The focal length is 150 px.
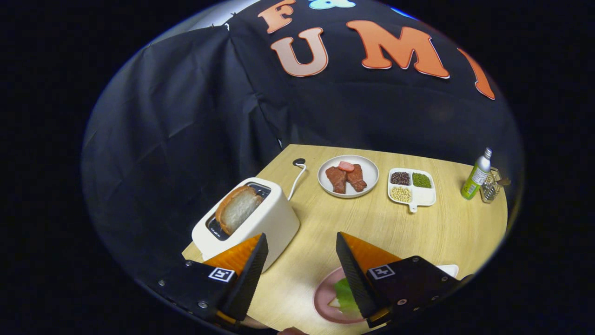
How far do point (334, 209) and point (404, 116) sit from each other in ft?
1.726

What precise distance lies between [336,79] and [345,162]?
0.450 m

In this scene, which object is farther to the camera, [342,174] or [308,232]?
[342,174]

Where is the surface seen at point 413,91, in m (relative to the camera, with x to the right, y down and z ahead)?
(0.438, -0.370, 0.391)

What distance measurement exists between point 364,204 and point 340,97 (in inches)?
22.24

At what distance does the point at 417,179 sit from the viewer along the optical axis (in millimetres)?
394

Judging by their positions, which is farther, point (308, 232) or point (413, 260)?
point (308, 232)

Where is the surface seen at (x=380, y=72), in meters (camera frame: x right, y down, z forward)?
(0.315, -0.464, 0.417)

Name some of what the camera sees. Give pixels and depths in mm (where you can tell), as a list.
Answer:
- round white plate (366, 170): 506 mm
- pink plate (320, 298)
- white cord (297, 178)
- white tray (425, 197): 330 mm
- table (395, 233): 298 mm
- small wire basket (490, 189)

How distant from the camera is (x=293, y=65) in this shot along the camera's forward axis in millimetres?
617

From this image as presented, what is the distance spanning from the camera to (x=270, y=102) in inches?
35.43

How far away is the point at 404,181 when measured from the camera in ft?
1.327

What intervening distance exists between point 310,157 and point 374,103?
16.09 inches

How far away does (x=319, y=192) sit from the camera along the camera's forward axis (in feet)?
1.589

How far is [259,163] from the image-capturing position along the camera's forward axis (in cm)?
108.6

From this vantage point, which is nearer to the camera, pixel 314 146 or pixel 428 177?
pixel 428 177

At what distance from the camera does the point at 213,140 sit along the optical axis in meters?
0.792

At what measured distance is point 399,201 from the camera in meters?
0.352
